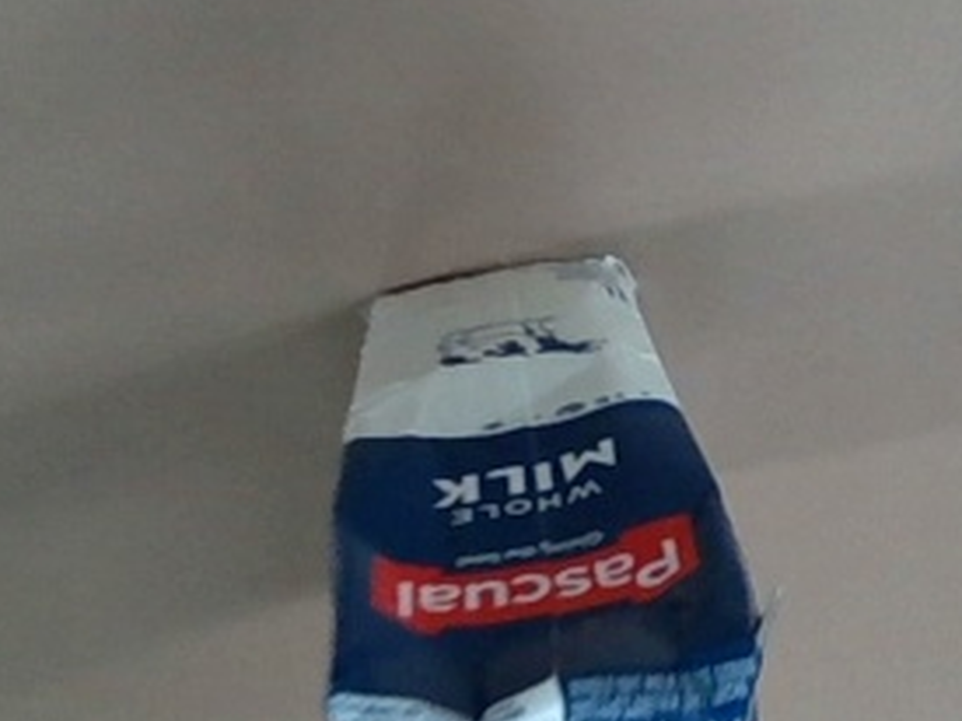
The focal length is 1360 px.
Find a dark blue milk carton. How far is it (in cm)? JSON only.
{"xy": [543, 670], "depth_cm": 20.0}
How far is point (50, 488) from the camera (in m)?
0.396
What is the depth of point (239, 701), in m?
0.431
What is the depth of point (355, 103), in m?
0.360
